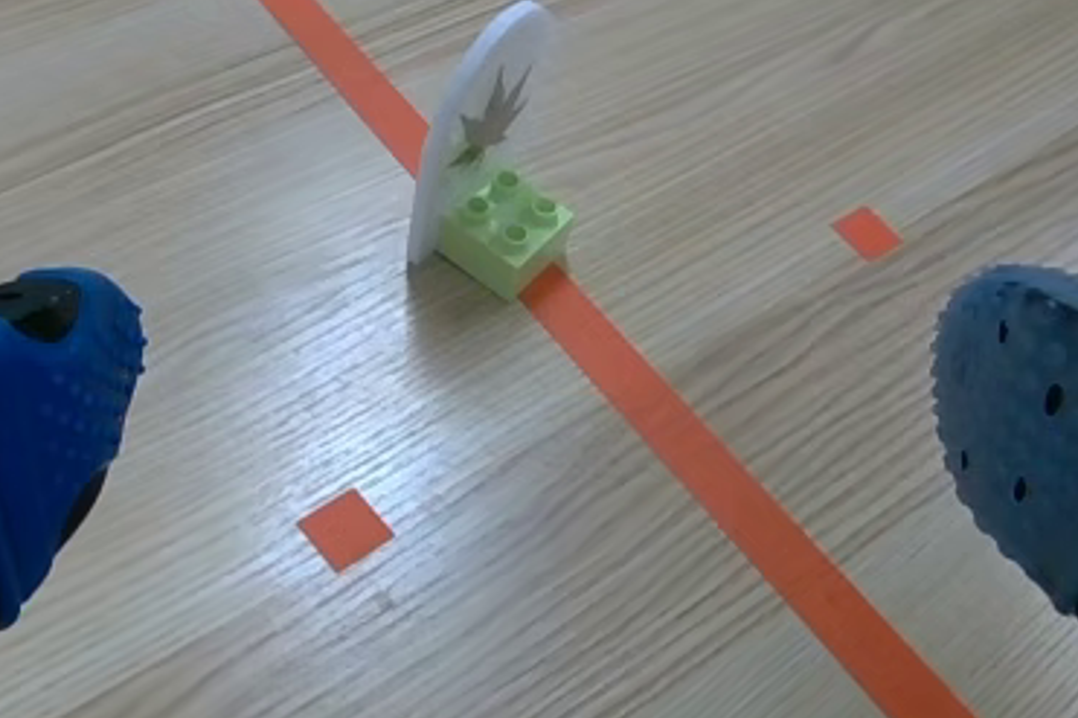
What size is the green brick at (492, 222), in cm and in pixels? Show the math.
Physical span ≈ 3.6 cm
Edges: (459, 200), (550, 262)
Apparent span = √((550 - 459)² + (262 - 200)²) = 110 px
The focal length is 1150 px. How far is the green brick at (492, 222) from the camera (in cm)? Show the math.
Depth = focal length × physical span / apparent span = 1150 × 3.6 / 110 = 37.6 cm
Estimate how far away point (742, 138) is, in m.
0.427
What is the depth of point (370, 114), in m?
0.423
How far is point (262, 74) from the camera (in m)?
0.433
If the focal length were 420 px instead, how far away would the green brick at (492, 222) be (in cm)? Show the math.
Depth = focal length × physical span / apparent span = 420 × 3.6 / 110 = 13.7 cm
